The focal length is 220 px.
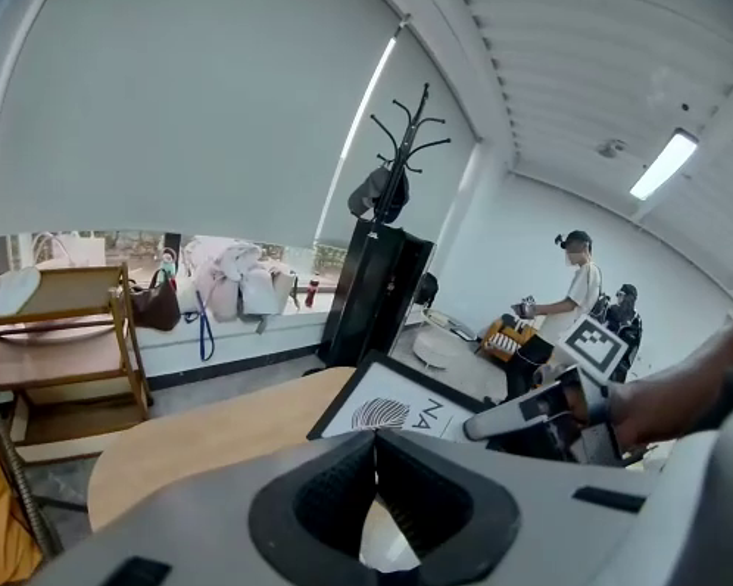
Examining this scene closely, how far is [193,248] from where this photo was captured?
3.226 ft

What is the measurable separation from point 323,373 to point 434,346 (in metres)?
1.47

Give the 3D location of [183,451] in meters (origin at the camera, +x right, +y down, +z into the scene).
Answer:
(-0.427, 0.351, 0.348)

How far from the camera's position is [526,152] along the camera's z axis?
2509 mm

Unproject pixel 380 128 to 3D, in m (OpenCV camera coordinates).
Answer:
(0.093, -1.157, 1.393)

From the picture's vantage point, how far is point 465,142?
2.18 meters

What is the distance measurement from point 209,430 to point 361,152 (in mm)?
1650

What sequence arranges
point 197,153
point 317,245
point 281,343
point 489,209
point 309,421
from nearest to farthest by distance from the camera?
point 309,421, point 197,153, point 281,343, point 317,245, point 489,209

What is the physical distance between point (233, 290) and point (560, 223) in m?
3.91

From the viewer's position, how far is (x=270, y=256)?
1.35 metres

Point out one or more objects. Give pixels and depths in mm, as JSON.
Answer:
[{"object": "table", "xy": [189, 446], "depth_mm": 365}]

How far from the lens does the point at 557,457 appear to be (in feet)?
0.45

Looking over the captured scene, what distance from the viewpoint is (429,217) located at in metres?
2.28

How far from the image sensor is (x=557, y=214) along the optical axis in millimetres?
2584

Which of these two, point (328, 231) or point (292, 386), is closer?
point (292, 386)

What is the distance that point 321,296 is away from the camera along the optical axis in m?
1.70

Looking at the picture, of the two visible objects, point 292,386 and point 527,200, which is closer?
point 292,386

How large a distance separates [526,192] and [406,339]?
286.2 centimetres
